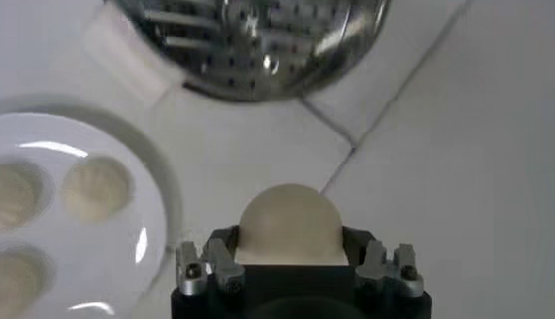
### what depth is the steel steamer basket at [252, 23] at
Reply in plain English.
The camera depth at the steel steamer basket at [252, 23] is 38.3 centimeters.

